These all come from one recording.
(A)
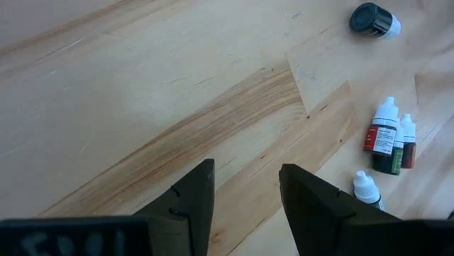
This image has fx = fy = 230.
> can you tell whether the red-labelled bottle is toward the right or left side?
right
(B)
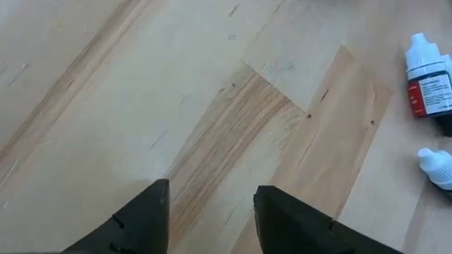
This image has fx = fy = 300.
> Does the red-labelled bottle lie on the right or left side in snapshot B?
right
